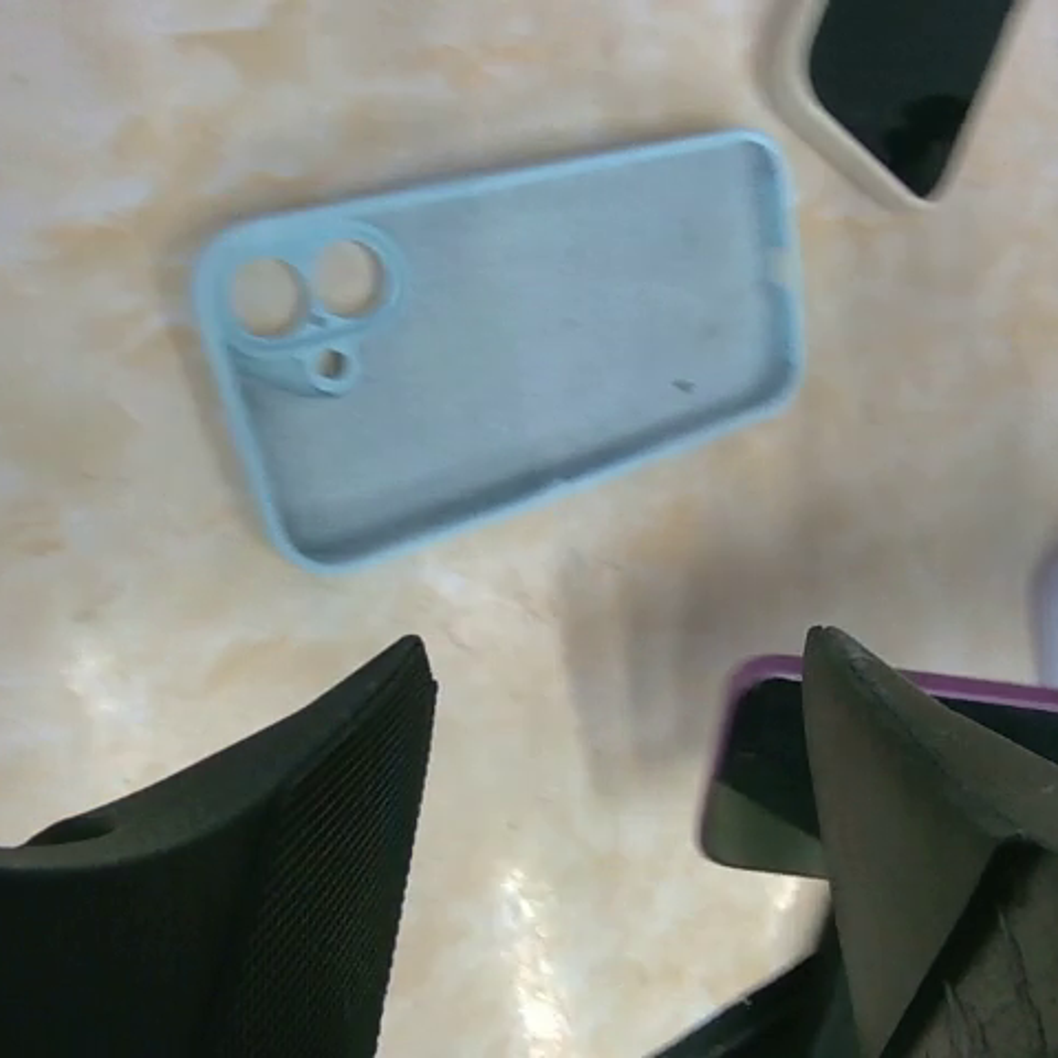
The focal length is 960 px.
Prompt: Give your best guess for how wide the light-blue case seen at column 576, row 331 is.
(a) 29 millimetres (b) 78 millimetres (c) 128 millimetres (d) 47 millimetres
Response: (b) 78 millimetres

